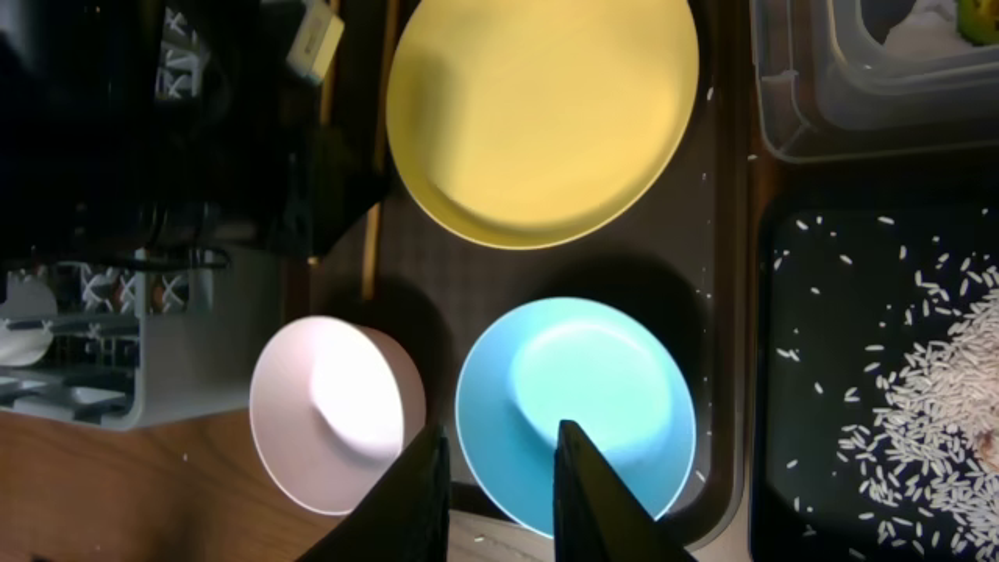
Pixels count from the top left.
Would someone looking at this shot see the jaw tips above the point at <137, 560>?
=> yes
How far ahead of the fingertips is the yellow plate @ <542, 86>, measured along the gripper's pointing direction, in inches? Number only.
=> 9.8
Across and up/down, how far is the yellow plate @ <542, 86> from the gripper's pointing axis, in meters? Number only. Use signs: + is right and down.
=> (+0.026, -0.050)
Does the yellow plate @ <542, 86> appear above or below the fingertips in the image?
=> above
